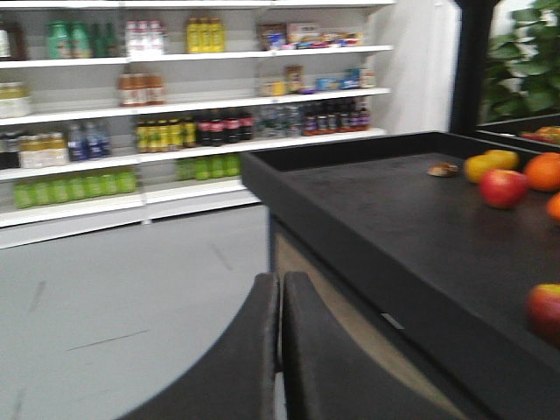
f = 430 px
What depth does the camera see pixel x=276, y=99 at? Roughly is fine.
~2.9 meters.
What depth does the camera see pixel x=370, y=37 at? Roughly is fine.
~3.4 meters.
What depth does the camera see pixel x=26, y=308 at? Roughly is fine.
~1.9 meters.
What depth does the camera see pixel x=556, y=384 at? Roughly is fine.
~0.4 meters.
What depth does the camera see pixel x=101, y=210 at? Roughly is fine.
~2.6 meters.
